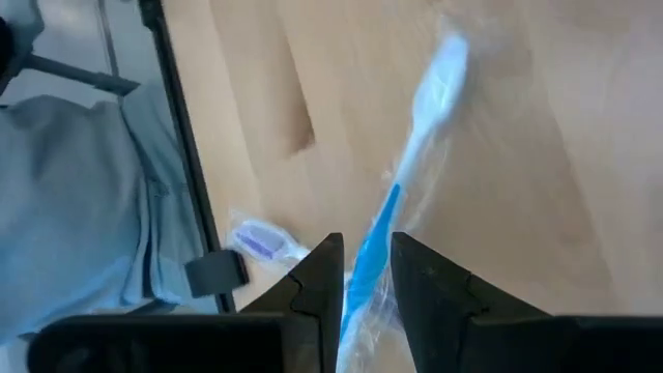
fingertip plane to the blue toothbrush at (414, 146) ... 3.9 cm
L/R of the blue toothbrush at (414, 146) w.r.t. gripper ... Right
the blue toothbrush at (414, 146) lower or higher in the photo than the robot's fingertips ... Higher
